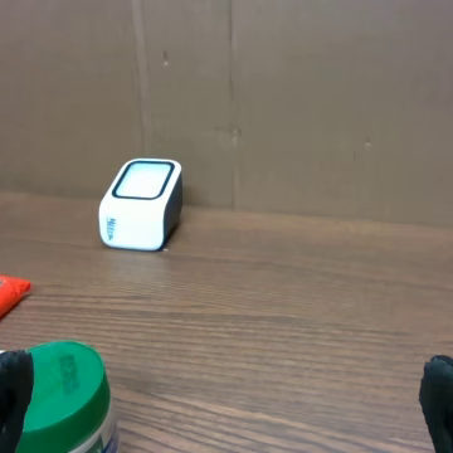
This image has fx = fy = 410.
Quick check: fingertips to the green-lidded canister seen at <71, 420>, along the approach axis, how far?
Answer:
7.6 cm
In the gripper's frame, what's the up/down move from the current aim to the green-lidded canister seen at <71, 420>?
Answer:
down 10.8 cm
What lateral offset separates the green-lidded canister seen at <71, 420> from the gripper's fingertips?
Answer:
left 8.1 cm
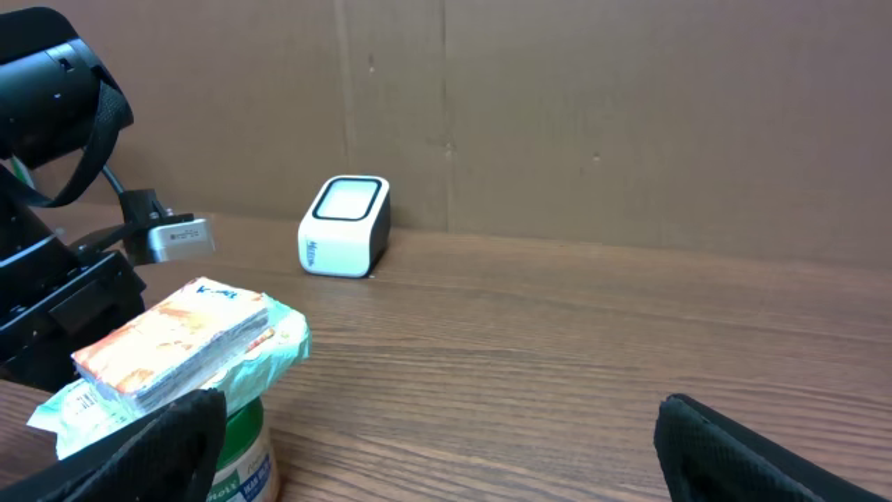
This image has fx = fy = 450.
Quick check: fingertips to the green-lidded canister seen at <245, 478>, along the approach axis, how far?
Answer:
7.8 cm
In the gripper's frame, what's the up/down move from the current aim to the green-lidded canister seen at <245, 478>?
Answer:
down 11.9 cm
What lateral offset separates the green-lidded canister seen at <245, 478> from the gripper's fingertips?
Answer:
left 9.5 cm
